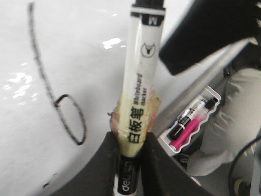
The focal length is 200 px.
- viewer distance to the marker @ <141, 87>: 9 centimetres
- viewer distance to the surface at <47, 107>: 16 centimetres
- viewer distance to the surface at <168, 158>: 9 centimetres
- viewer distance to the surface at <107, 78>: 19 centimetres
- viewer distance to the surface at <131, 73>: 9 centimetres
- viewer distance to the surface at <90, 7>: 18 centimetres
